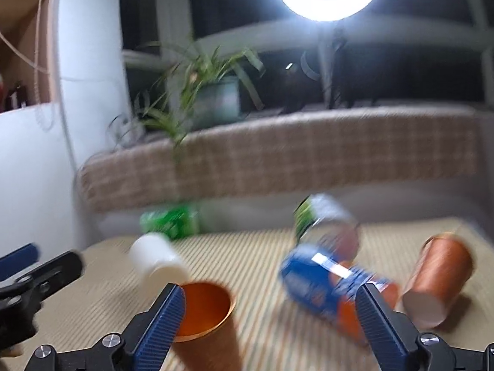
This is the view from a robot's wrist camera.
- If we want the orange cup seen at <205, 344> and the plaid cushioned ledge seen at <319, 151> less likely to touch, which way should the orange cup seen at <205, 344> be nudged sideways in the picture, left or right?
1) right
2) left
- 2)
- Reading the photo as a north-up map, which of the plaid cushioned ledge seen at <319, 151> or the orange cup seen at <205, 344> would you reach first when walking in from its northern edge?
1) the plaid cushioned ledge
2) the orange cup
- 1)
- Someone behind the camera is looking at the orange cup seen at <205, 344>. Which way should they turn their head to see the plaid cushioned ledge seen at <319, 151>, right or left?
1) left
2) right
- 2)
